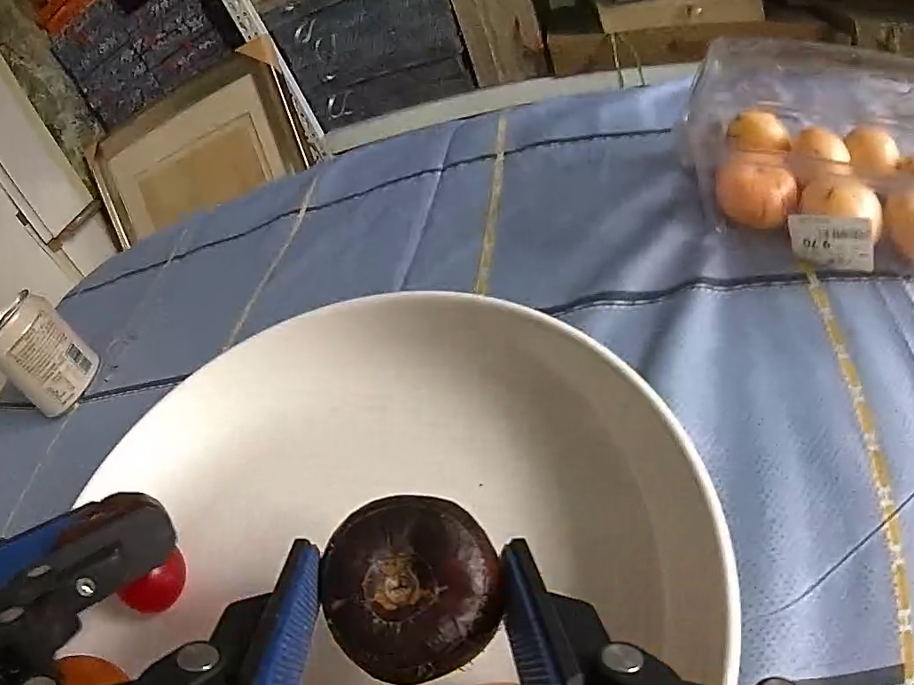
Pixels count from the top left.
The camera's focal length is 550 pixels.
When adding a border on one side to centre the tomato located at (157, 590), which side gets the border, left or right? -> Left.
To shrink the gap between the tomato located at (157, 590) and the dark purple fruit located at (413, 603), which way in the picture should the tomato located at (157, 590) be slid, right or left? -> Right.
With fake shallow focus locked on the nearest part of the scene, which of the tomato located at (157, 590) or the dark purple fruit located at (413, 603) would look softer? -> The tomato.
